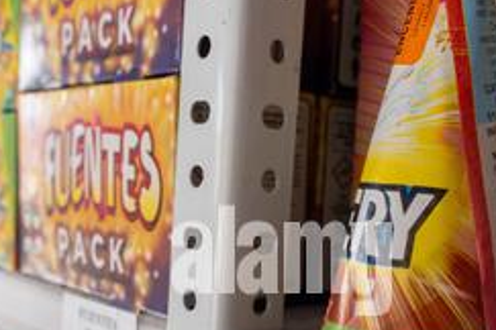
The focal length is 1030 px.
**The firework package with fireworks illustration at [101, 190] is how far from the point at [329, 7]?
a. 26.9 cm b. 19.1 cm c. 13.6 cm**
c.

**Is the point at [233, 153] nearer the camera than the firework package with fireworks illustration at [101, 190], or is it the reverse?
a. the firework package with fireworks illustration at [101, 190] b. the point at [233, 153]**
b.

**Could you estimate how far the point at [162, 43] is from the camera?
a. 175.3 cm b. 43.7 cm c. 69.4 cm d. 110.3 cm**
b.

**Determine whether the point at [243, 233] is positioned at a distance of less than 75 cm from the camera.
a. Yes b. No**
a.

